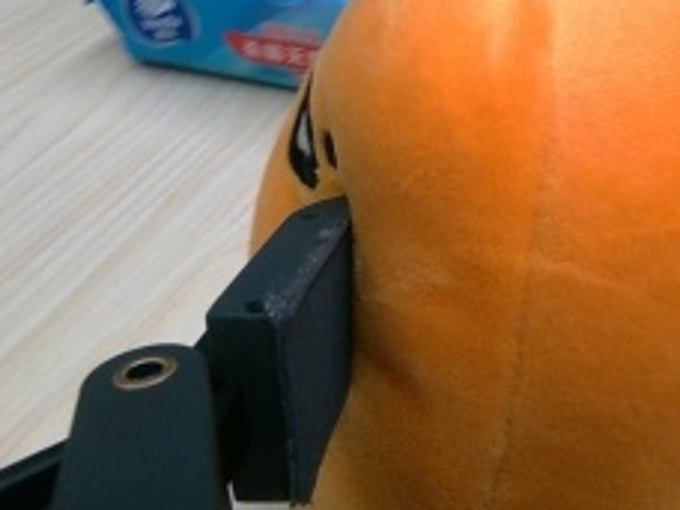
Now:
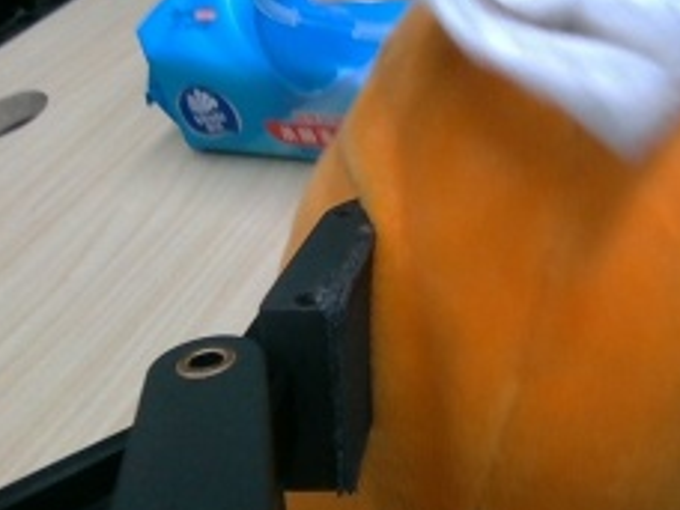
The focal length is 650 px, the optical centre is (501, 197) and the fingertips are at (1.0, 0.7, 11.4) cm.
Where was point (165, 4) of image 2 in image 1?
out of view
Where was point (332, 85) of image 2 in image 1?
out of view
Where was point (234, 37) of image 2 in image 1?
out of view
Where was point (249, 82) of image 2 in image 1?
out of view
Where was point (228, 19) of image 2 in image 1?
out of view
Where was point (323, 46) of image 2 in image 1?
out of view
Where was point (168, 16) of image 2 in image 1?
out of view
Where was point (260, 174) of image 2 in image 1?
[212, 93]
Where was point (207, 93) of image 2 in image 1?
out of view
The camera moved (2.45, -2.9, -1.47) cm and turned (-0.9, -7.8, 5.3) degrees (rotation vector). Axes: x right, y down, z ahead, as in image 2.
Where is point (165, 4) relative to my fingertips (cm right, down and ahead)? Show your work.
Match in image 1: out of view, so can't triangulate
Depth by eye ≈ 30.0 cm
Right of the camera = (x - centre x) * depth / focal length = (165 - 501) * 30.0 / 650 = -15.5 cm
Down from the camera = (y - centre y) * depth / focal length = (4 - 197) * 30.0 / 650 = -8.9 cm
From the fingertips = (right, down, depth) - fingertips = (-15.5, -8.9, 30.0) - (1.0, 0.7, 11.4) = (-16.5, -9.6, 18.6) cm
If I closed now, would that point be between the fingertips? no
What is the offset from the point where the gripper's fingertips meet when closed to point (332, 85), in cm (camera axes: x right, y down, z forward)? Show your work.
Match in image 1: out of view, so can't triangulate
Depth by eye ≈ 26.5 cm
Right of the camera = (x - centre x) * depth / focal length = (332 - 501) * 26.5 / 650 = -6.9 cm
Down from the camera = (y - centre y) * depth / focal length = (85 - 197) * 26.5 / 650 = -4.6 cm
From the fingertips = (right, down, depth) - fingertips = (-6.9, -4.6, 26.5) - (1.0, 0.7, 11.4) = (-7.9, -5.3, 15.1) cm
If I closed now, would that point be between the fingertips? no
